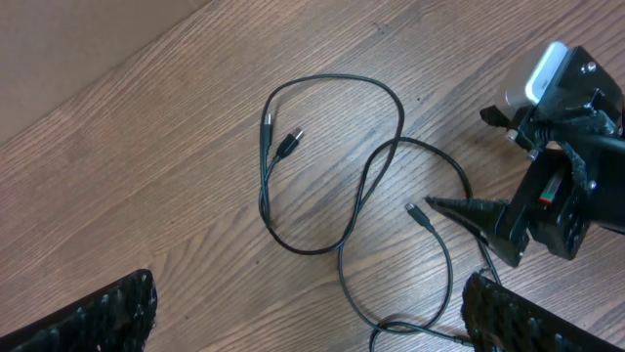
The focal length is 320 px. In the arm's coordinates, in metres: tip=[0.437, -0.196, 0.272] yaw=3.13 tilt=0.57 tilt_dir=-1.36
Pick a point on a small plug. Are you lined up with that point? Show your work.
Small plug: pixel (289, 143)
Going straight down, the gripper lands at: (345, 228)
Gap right in the image: about -0.065 m
Gap up in the image: about 0.099 m
Image right, in the arm's axes = (cos(yaw), sin(yaw)) = (cos(3.13), sin(3.13)) = (-1.000, 0.012)
Image up, in the arm's axes = (-sin(yaw), cos(yaw)) = (-0.012, -1.000)
Move = gap right * image right + gap up * image up = -0.065 * (-1.000, 0.012) + 0.099 * (-0.012, -1.000) = (0.064, -0.100) m
Goal = tip + move = (0.437, -0.196) + (0.064, -0.100) = (0.501, -0.296) m
Length of the move = sqrt(0.064^2 + (-0.100)^2) = 0.119 m
Lined up (within 0.02 m)? 0.119 >= 0.02, so no
